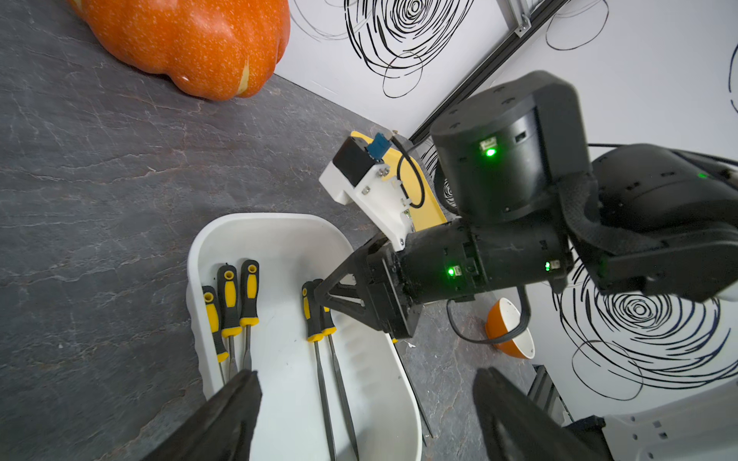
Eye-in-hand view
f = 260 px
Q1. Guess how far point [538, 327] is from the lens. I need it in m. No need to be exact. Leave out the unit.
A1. 0.68

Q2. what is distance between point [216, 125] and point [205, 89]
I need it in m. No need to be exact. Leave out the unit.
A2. 0.05

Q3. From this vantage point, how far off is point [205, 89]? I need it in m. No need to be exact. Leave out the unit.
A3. 0.30

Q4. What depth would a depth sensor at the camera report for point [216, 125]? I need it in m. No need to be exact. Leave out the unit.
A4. 0.34

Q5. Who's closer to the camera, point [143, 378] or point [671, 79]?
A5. point [143, 378]

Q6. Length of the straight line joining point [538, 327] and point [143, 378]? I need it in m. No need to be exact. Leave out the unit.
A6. 0.80

